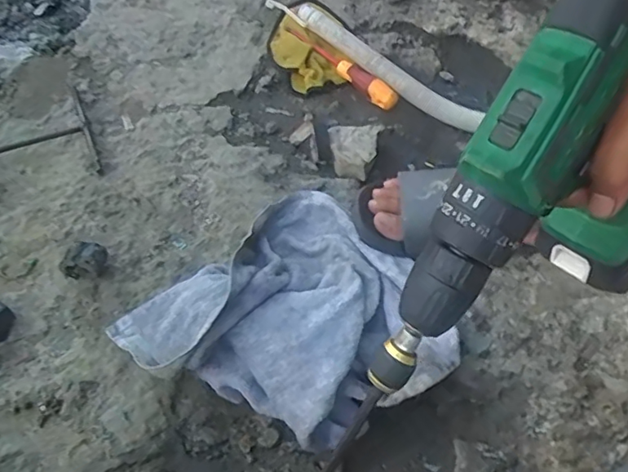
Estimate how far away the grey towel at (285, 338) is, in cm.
56.2
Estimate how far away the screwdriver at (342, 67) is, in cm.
86.8
